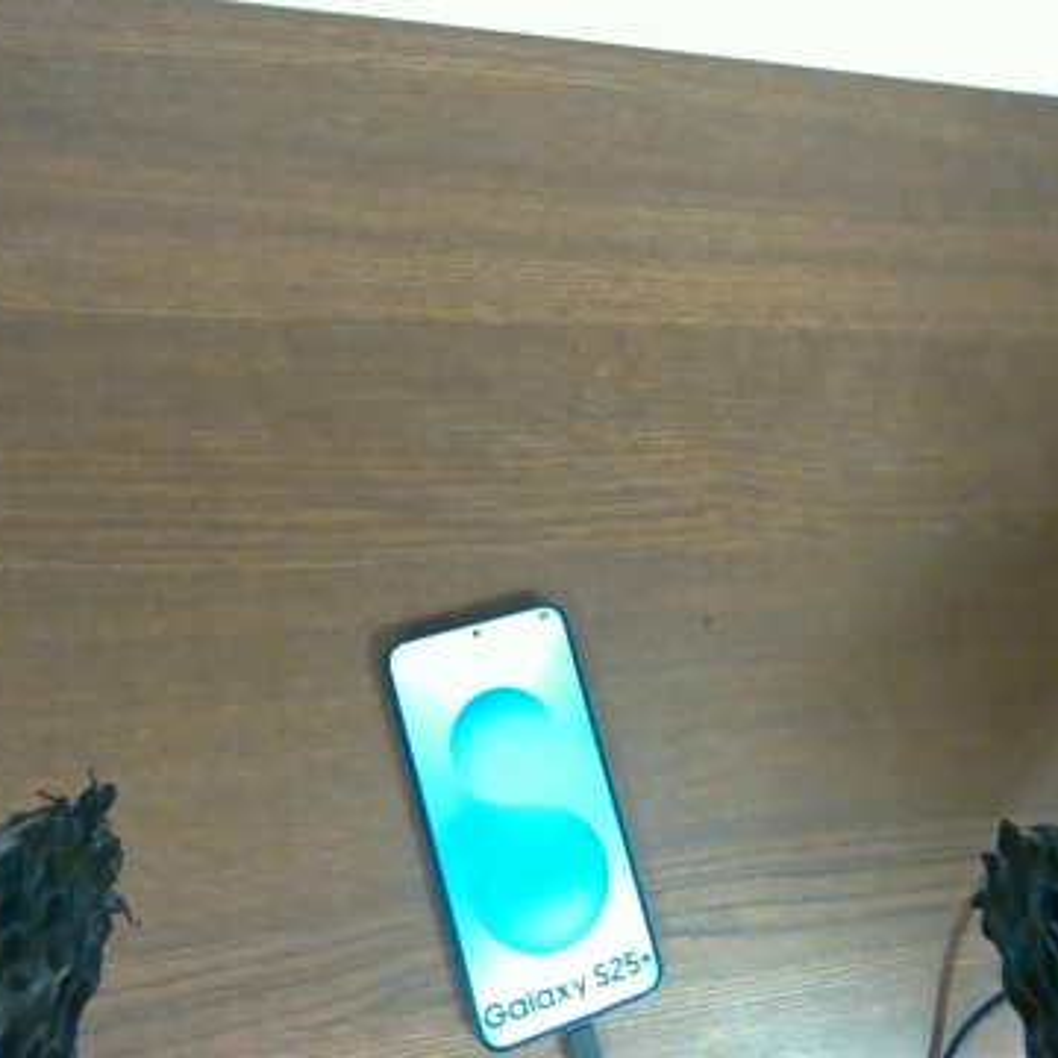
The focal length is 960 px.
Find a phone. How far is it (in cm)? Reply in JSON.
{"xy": [545, 900], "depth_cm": 36.7}
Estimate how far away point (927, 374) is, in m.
0.48
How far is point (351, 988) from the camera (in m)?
0.35
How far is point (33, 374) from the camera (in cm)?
36.5
